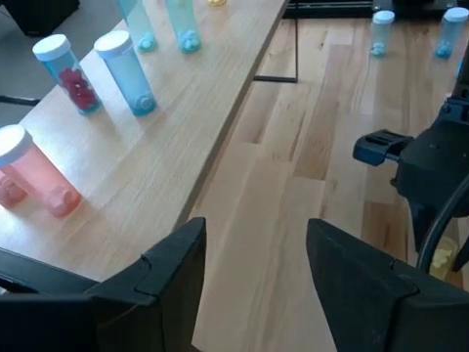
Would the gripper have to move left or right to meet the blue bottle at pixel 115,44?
left
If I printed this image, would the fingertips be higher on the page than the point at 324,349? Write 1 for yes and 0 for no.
1
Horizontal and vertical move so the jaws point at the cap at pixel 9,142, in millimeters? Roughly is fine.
left: 132, then up: 16
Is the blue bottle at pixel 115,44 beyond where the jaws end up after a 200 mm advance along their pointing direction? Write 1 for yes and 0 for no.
0
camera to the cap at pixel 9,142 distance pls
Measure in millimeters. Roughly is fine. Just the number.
170
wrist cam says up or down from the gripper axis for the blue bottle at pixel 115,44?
up
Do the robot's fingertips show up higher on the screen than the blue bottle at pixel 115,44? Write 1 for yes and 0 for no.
0
